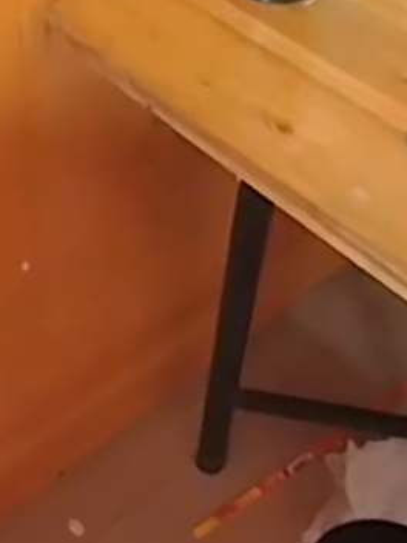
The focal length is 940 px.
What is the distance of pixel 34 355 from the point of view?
3.437ft

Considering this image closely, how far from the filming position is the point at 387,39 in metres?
0.72

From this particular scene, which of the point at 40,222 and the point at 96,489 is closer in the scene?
the point at 40,222

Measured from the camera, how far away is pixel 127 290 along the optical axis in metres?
1.14

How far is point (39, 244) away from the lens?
3.025 ft

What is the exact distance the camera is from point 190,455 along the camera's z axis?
1.31 m

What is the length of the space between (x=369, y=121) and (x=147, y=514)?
2.608 ft

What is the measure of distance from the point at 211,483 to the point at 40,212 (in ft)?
1.89

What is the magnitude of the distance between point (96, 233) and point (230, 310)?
0.660ft

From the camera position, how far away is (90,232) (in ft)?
3.18

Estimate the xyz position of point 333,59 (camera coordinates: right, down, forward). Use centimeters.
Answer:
(9.6, -15.7, 70.1)

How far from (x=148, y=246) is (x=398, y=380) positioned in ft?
1.93

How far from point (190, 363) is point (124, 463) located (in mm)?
164

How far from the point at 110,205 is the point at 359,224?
0.42 meters

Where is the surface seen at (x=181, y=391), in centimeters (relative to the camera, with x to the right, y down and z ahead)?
(-3.1, 16.1, 128.9)

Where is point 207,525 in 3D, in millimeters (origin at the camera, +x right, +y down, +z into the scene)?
(3, 332, 1263)

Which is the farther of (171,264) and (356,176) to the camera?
(171,264)

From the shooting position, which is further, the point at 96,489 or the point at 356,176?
the point at 96,489

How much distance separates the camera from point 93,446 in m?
1.27

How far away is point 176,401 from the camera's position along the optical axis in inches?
51.03

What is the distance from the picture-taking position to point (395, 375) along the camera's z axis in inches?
58.96

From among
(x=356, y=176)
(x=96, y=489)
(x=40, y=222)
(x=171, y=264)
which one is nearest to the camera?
(x=356, y=176)

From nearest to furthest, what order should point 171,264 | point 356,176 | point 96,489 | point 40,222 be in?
1. point 356,176
2. point 40,222
3. point 171,264
4. point 96,489
